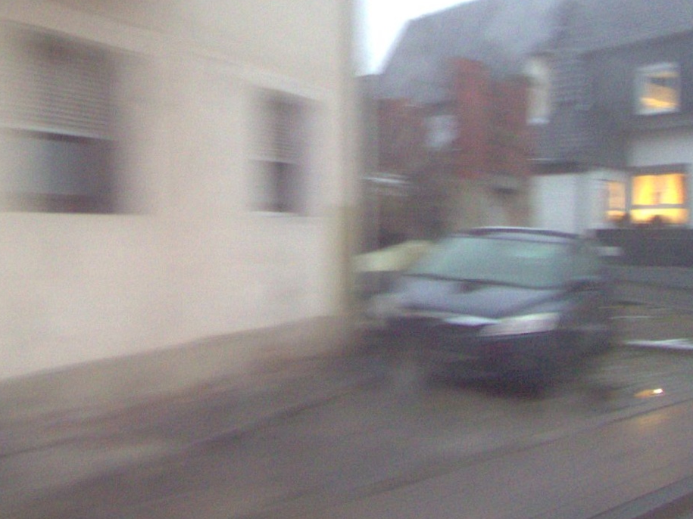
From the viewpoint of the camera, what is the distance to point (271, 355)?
7257 millimetres

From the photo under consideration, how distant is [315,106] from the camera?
820 cm

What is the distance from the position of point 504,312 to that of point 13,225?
4.43 m

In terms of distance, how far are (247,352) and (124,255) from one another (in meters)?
1.75

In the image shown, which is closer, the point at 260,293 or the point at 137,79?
the point at 137,79

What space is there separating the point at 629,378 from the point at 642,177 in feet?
47.4

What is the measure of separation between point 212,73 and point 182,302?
1960 mm

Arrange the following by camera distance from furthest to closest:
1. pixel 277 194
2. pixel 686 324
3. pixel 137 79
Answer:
1. pixel 686 324
2. pixel 277 194
3. pixel 137 79

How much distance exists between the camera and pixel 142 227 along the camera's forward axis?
18.6 feet

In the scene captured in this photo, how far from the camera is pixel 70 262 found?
4.98 meters

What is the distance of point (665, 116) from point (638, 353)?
12.4m

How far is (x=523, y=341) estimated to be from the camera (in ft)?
23.3

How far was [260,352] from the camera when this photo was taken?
7.07 m

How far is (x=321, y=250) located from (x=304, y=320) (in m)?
0.89

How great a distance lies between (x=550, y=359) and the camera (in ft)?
23.6

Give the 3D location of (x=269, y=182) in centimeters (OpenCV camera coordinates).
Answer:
(-82, -78, 792)

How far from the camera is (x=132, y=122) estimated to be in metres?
5.62

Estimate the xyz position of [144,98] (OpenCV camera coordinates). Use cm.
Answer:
(-157, -122, 568)

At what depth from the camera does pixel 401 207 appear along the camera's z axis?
451 inches

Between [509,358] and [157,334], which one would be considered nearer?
[157,334]

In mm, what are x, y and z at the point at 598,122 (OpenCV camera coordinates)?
(6209, -3353, 20716)

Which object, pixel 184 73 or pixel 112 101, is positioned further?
pixel 184 73

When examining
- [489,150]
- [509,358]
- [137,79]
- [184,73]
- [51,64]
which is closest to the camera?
[51,64]
